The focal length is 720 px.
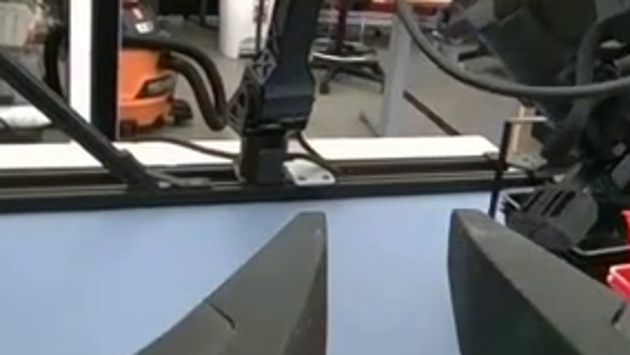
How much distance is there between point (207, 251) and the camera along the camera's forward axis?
0.726 metres

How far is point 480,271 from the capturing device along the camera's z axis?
9.0 centimetres

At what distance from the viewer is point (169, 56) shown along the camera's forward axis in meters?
3.106

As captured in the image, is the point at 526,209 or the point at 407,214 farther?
the point at 407,214

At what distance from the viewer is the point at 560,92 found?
0.434 metres

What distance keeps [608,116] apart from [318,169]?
0.482 m

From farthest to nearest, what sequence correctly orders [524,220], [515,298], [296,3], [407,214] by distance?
[407,214] → [296,3] → [524,220] → [515,298]

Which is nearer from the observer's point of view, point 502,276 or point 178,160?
point 502,276

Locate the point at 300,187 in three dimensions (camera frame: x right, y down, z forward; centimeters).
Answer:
(-1.7, 1.0, 84.5)

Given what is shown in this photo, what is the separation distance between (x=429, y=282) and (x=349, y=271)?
0.258ft

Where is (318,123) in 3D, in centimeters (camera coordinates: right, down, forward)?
(1.6, -26.3, 341.5)

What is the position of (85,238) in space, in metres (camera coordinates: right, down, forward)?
(-0.229, 0.060, 0.725)

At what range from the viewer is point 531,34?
440mm

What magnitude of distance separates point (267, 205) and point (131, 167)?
15.8 cm

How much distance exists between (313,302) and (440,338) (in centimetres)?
58.0

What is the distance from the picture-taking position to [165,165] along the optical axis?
86.5 centimetres

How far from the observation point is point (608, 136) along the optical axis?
44.4 cm

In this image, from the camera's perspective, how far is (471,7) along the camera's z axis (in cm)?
46.4

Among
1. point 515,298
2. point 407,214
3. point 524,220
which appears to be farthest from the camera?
point 407,214

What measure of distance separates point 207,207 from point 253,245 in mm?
94

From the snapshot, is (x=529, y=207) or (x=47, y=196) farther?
(x=47, y=196)

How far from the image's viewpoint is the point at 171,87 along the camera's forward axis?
10.322 ft

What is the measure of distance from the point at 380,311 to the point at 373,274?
63 millimetres
